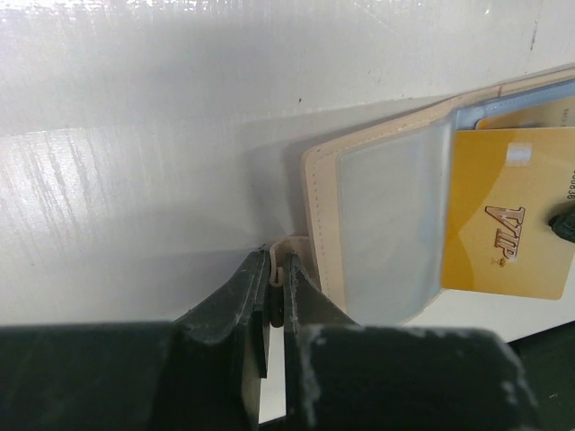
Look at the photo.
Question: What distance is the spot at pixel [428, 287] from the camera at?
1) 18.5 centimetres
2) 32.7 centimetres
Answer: 1) 18.5 centimetres

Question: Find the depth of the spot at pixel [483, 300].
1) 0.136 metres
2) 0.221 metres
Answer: 2) 0.221 metres

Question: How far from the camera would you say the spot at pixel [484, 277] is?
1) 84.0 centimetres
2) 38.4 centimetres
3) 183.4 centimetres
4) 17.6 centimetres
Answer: 4) 17.6 centimetres

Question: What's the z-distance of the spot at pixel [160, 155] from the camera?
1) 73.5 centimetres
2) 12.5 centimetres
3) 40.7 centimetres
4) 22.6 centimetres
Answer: 2) 12.5 centimetres

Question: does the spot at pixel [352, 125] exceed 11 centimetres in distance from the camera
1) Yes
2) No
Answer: 1) Yes

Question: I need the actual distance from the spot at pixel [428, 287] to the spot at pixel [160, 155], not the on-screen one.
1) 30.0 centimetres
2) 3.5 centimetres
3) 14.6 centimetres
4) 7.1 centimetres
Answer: 3) 14.6 centimetres

